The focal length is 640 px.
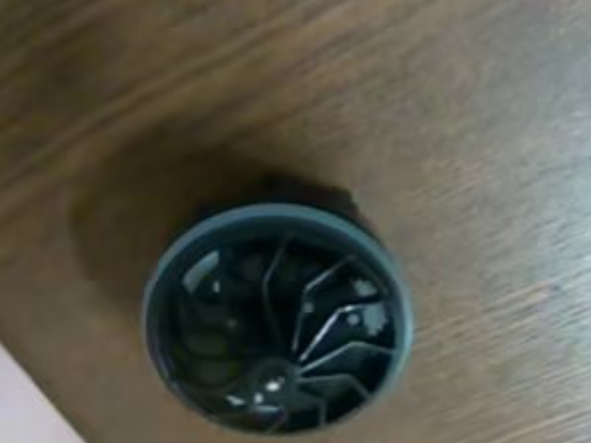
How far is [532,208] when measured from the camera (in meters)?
0.14

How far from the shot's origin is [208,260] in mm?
118

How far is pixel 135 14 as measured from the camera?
123 millimetres

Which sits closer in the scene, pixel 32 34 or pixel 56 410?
pixel 32 34

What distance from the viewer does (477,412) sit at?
15.9 centimetres

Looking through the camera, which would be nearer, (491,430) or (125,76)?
(125,76)

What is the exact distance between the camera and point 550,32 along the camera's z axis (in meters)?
0.12

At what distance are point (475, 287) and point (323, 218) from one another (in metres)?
0.05

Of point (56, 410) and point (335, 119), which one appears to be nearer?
point (335, 119)

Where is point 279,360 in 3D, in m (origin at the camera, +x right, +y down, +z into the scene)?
(-0.003, 0.027, 0.122)

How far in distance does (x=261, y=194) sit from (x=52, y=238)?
4.8cm

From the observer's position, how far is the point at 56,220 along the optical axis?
0.457 ft

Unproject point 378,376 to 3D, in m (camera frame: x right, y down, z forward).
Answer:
(0.016, 0.031, 0.126)

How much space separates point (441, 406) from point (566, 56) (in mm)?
86

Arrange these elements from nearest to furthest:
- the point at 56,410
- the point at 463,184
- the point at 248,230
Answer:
1. the point at 248,230
2. the point at 463,184
3. the point at 56,410

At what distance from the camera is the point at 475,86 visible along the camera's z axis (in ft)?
0.42

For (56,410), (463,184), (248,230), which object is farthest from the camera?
(56,410)

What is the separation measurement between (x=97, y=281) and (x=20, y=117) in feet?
0.13

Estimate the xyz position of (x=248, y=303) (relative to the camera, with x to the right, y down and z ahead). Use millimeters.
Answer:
(-9, 15, 119)

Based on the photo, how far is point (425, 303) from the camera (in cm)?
14.7

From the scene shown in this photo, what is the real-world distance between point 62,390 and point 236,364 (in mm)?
60

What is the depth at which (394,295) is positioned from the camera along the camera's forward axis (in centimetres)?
12.0

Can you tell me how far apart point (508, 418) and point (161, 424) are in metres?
0.09
